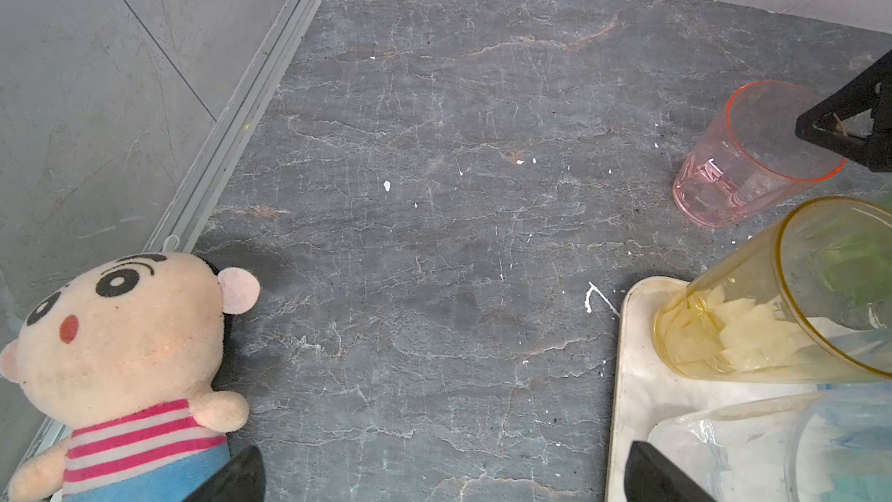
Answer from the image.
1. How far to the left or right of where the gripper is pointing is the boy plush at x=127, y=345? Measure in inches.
Left: 7.3 in.
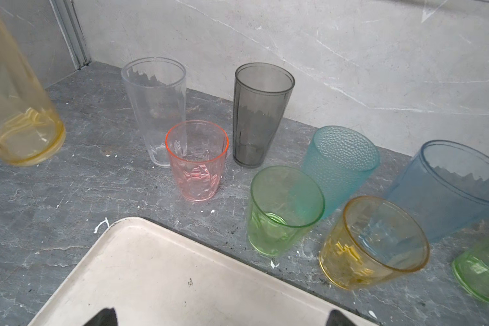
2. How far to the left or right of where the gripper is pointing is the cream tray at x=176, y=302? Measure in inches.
Left: 2.2 in.
